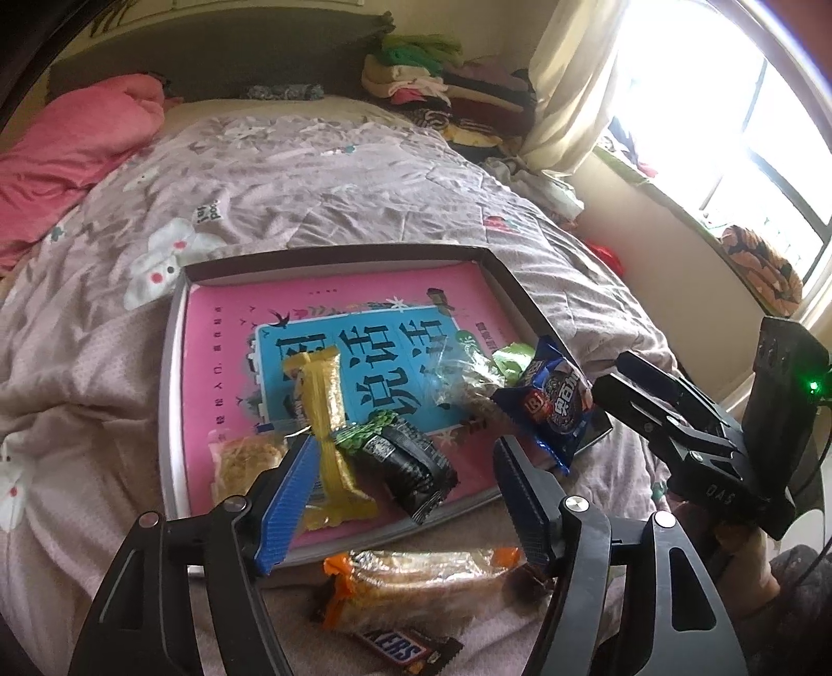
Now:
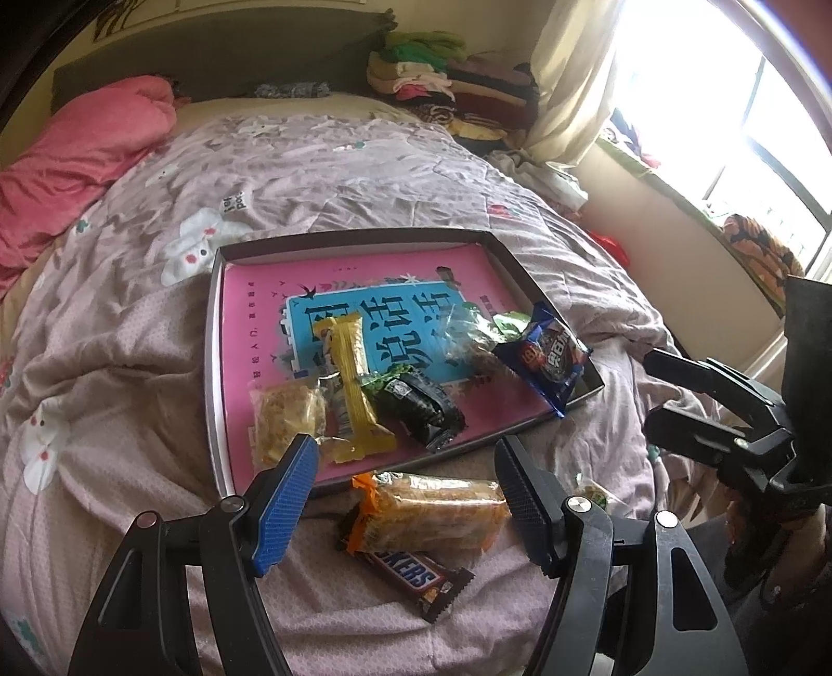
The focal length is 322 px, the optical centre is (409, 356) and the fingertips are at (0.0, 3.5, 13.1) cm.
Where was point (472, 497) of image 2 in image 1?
[464, 571]
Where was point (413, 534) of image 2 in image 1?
[396, 613]
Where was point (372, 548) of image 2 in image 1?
[351, 628]
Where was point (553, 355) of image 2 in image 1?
[561, 402]
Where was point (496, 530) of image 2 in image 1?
[490, 599]
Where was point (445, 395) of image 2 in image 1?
[434, 450]
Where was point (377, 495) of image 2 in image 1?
[354, 581]
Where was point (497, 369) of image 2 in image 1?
[496, 416]
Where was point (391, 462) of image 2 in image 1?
[371, 535]
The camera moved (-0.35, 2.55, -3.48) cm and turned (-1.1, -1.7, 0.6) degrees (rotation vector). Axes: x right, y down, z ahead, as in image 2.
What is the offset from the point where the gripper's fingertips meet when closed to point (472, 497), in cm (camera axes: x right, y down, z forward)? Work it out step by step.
Same point in image 1: (464, 571)
Lens distortion: too large to triangulate
Depth by eye ≈ 16.7 cm
Right of the camera ≈ 3.6 cm
Down from the camera ≈ 8.0 cm
Offset = (right, down, depth) - fingertips = (3.6, 8.0, 16.7) - (0.0, 3.5, 13.1) = (3.6, 4.5, 3.6) cm
Between the fingers? no
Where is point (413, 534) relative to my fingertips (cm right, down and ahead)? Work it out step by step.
Same point in image 1: (396, 613)
Lens distortion: too large to triangulate
Depth by eye ≈ 15.3 cm
Right of the camera ≈ 0.2 cm
Down from the camera ≈ 9.5 cm
Offset = (right, down, depth) - fingertips = (0.2, 9.5, 15.3) - (0.0, 3.5, 13.1) = (0.2, 6.0, 2.2) cm
Between the fingers? no
